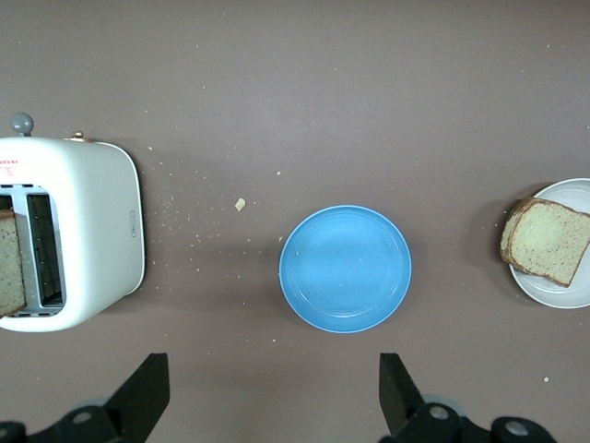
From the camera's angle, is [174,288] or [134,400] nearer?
[134,400]

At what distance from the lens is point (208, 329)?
22.71 inches

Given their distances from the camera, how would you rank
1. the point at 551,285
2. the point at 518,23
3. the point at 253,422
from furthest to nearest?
the point at 253,422 → the point at 551,285 → the point at 518,23

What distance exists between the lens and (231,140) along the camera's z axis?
1.744 feet

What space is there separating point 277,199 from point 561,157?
0.432 m

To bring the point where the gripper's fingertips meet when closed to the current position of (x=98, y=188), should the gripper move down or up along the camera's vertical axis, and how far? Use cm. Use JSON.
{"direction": "up", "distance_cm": 10.6}

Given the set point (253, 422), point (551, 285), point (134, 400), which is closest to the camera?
point (134, 400)

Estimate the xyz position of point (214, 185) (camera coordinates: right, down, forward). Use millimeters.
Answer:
(-127, -60, 542)

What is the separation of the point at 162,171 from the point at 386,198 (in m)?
0.342

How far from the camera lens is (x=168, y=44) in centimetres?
51.1

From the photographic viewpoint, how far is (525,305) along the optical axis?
22.34 inches

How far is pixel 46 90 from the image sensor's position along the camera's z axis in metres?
0.522

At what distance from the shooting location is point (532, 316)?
0.570 meters

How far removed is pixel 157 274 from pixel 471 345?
519 millimetres

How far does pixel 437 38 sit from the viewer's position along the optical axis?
0.507 metres

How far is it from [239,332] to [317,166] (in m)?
0.292

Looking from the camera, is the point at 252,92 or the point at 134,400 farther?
the point at 252,92

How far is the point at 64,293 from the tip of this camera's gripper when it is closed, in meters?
0.347

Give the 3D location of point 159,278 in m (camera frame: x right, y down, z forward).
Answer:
(-0.220, 0.084, 0.564)

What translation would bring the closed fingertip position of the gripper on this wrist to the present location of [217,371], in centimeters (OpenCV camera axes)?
(-12.3, 17.9, 42.3)

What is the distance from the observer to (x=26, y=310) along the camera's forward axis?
1.335ft

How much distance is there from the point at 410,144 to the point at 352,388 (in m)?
0.402

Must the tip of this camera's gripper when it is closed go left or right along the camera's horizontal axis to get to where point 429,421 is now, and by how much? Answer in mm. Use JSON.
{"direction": "right", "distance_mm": 47}

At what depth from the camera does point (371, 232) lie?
54.3 cm

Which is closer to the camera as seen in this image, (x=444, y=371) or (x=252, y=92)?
(x=252, y=92)

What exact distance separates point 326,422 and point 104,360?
384mm

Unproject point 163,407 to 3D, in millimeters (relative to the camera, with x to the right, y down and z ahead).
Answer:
(-54, 73, 141)
